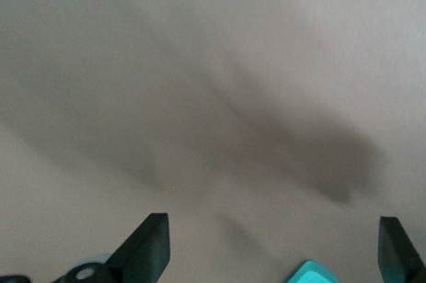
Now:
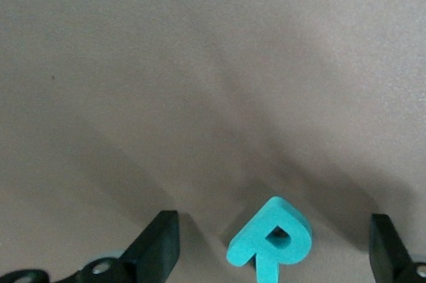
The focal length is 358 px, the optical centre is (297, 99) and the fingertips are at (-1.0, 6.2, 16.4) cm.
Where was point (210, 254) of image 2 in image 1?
out of view
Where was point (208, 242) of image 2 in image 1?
out of view
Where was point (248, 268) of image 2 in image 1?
out of view
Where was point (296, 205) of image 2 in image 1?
[326, 266]
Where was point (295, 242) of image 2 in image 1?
out of view
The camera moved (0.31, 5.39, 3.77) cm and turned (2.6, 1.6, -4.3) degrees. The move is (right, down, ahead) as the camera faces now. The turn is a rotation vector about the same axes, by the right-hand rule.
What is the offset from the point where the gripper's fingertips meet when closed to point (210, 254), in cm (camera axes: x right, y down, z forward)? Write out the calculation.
Same point in image 1: out of view, so can't triangulate
Estimated depth ~ 15.3 cm
Right of the camera = (x - centre x) * depth / focal length = (210 - 297) * 15.3 / 358 = -3.7 cm
Down from the camera = (y - centre y) * depth / focal length = (254 - 99) * 15.3 / 358 = 6.6 cm
Offset = (right, down, depth) - fingertips = (-3.7, 6.6, 15.3) - (-1.0, 6.2, 16.4) = (-2.7, 0.4, -1.1) cm
Is that point where the fingertips would close? maybe
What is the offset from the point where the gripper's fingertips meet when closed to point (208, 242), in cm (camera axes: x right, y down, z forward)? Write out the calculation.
Same point in image 1: out of view, so can't triangulate
Estimated depth ~ 15.2 cm
Right of the camera = (x - centre x) * depth / focal length = (208 - 297) * 15.2 / 358 = -3.8 cm
Down from the camera = (y - centre y) * depth / focal length = (242 - 99) * 15.2 / 358 = 6.1 cm
Offset = (right, down, depth) - fingertips = (-3.8, 6.1, 15.2) - (-1.0, 6.2, 16.4) = (-2.8, -0.1, -1.2) cm
Is that point where the fingertips would close? maybe
